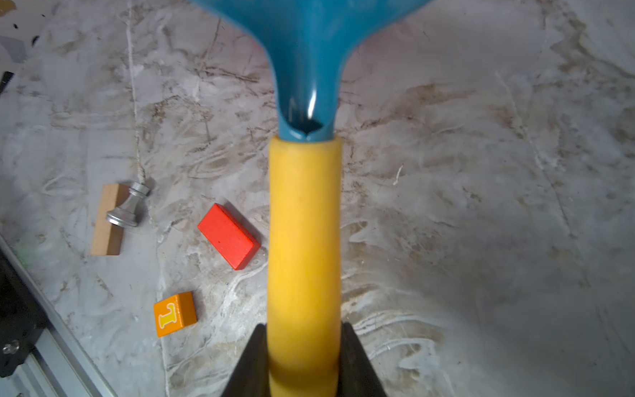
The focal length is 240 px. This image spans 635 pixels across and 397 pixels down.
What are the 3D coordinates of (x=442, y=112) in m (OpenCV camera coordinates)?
(0.109, -0.070, 0.218)

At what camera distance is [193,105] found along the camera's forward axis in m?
0.281

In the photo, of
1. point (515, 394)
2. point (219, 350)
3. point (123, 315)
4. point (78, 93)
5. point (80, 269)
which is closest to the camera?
point (515, 394)

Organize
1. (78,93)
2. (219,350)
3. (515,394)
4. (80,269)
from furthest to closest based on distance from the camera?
1. (78,93)
2. (80,269)
3. (219,350)
4. (515,394)

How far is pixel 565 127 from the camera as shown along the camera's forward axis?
0.645ft

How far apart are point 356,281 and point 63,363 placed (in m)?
0.327

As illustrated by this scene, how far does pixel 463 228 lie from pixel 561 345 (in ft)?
0.292

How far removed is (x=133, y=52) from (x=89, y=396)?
0.390 m

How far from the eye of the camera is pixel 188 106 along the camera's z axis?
0.926 ft

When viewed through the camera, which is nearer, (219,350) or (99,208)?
(219,350)

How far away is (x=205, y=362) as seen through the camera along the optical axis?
0.708ft

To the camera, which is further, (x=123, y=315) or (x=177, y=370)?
(x=123, y=315)

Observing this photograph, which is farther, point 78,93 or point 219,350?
point 78,93

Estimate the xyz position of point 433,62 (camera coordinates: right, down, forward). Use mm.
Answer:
(107, -117, 229)

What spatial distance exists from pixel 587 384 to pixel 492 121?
0.585 ft

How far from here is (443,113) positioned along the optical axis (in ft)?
0.714

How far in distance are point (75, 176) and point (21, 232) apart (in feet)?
0.340

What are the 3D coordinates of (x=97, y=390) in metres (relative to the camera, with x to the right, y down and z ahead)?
(-0.223, 0.181, 0.231)

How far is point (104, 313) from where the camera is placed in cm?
24.8

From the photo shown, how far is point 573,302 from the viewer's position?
0.571 feet

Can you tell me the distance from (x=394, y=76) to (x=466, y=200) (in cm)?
12.4

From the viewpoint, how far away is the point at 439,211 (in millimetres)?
202

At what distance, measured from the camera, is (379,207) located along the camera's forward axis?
0.213m
